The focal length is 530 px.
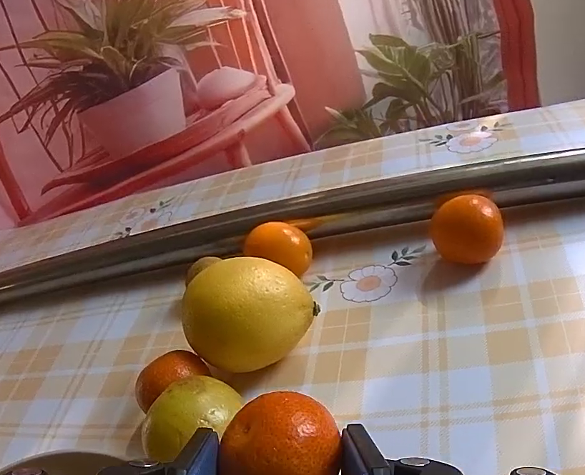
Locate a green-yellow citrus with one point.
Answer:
[189, 418]

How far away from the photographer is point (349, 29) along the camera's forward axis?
0.763 metres

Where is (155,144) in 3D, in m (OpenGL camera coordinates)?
(-0.184, 0.130, -0.705)

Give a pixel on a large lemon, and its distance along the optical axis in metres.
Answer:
(248, 312), 0.233 metres

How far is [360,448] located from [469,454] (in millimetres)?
93

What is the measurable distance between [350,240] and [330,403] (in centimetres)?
12.2

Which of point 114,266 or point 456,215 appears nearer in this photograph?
point 456,215

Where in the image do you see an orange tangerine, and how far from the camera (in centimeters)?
[282,451], 12.1 centimeters

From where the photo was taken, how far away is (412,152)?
0.400 metres

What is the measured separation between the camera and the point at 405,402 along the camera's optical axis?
0.215 meters

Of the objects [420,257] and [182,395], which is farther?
[420,257]

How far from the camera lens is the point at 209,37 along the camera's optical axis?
0.683 m

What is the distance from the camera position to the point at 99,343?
32.6 centimetres

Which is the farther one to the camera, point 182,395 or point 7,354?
point 7,354

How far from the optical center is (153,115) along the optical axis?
690mm

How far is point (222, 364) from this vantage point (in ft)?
0.794

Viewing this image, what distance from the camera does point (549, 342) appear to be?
8.38 inches

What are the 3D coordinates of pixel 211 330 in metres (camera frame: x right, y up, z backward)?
(-0.037, -0.042, -0.237)

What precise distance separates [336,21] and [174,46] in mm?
245

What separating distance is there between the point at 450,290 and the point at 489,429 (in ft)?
0.283
